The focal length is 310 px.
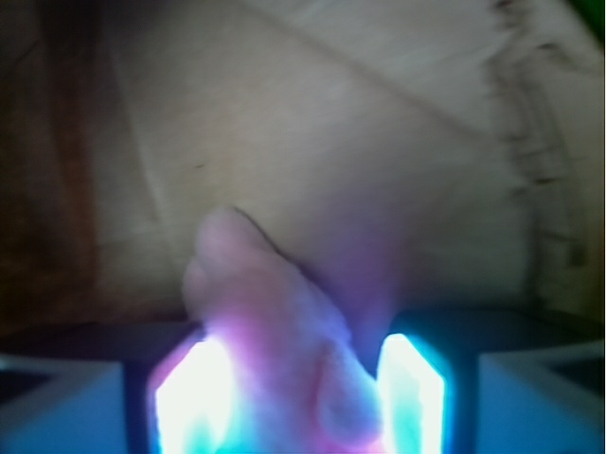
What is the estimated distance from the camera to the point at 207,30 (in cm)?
6.6

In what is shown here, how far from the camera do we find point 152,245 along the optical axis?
0.080m

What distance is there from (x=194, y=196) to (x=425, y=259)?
5.6 centimetres

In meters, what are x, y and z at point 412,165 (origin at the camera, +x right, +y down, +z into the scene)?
(0.026, -0.014, 0.064)

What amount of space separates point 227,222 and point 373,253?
0.111 ft

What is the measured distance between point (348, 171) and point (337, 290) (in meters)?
0.028

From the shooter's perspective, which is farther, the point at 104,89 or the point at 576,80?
the point at 104,89

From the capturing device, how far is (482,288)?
6.6 centimetres

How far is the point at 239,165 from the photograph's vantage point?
7.2 centimetres

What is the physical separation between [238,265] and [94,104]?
0.055 m

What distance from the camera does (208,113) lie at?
0.071 meters

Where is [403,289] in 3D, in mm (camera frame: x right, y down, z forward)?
(26, 13, 70)

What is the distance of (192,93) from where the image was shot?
0.070 m

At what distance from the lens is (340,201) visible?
0.227 ft

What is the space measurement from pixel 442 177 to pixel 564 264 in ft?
0.106

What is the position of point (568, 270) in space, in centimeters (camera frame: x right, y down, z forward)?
(6.0, 0.8, 6.1)

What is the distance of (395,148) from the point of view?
64mm

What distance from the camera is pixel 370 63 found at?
61 millimetres
